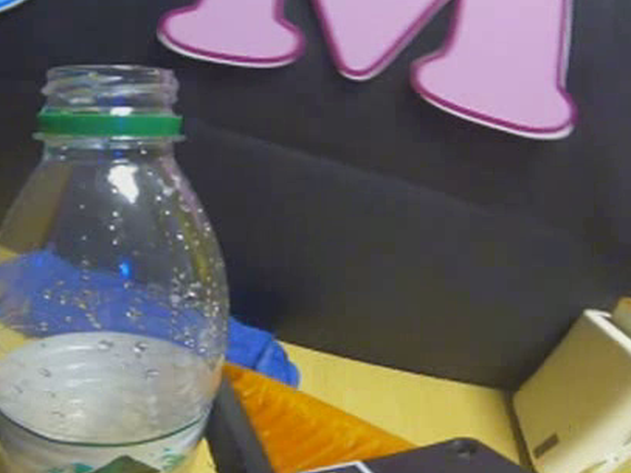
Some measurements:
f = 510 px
Camera distance of the surface at (413, 177)?
(A) 0.211 m
(B) 0.452 m
(C) 0.098 m
(D) 0.046 m
(B) 0.452 m
Is the separation between the surface at (459, 307) and the camera under 0.8 m?
(A) Yes
(B) No
(A) Yes
Could you figure out which of the surface at (473, 152) and the surface at (55, 228) is farther away?
(A) the surface at (55, 228)
(B) the surface at (473, 152)
(B) the surface at (473, 152)
What's the depth to the surface at (393, 220)?
(A) 0.467 m
(B) 0.218 m
(A) 0.467 m
From the camera, how far is the surface at (220, 135)?
(A) 0.441 m
(B) 0.201 m
(C) 0.092 m
(A) 0.441 m
What depth does the camera see the surface at (318, 286) at?
(A) 0.493 m
(B) 0.224 m
(A) 0.493 m
How far apart are the surface at (318, 286) and the surface at (413, 177) in real space, point to point?
(A) 0.077 m
(B) 0.149 m
(B) 0.149 m
